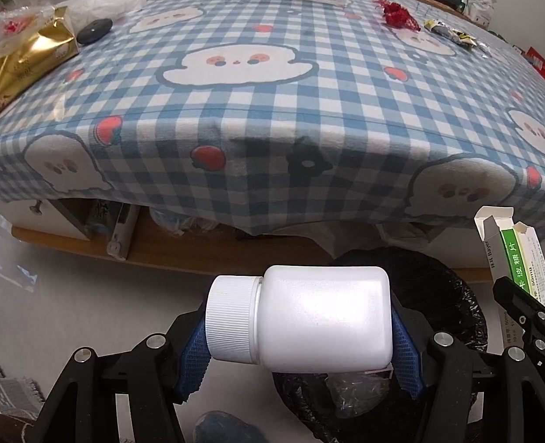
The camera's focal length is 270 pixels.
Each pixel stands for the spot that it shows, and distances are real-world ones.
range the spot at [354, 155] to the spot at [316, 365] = 0.123 m
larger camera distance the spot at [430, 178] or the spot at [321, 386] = the spot at [321, 386]
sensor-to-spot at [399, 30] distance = 0.261 m
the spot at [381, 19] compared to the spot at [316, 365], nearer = the spot at [316, 365]
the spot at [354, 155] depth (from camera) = 0.158 m
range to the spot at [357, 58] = 0.202 m
